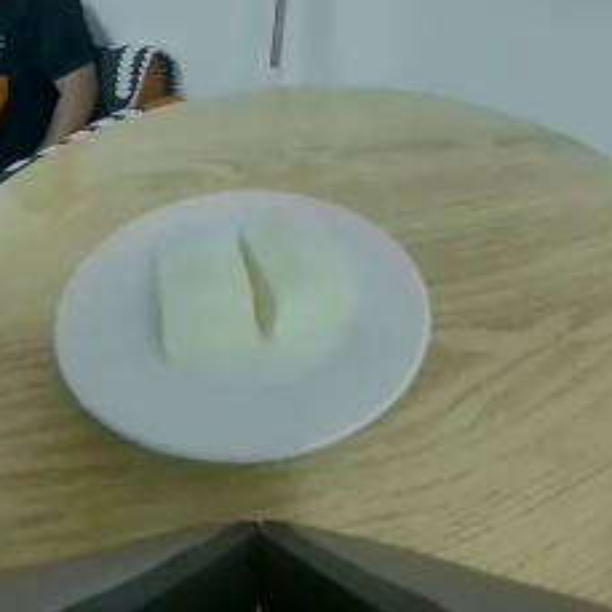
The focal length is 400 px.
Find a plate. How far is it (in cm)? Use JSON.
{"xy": [263, 404], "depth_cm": 13.4}
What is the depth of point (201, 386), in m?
0.138
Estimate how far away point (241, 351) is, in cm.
14.6
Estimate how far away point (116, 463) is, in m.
0.126
